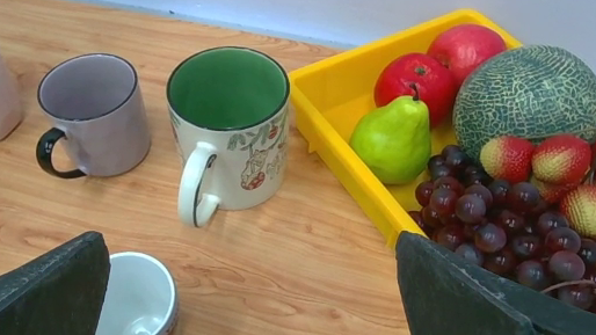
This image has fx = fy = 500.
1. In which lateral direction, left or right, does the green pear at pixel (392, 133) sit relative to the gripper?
right
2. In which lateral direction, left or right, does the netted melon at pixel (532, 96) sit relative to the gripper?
right
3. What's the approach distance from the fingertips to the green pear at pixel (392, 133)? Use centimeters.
22.8
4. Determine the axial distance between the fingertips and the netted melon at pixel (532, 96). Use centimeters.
22.4
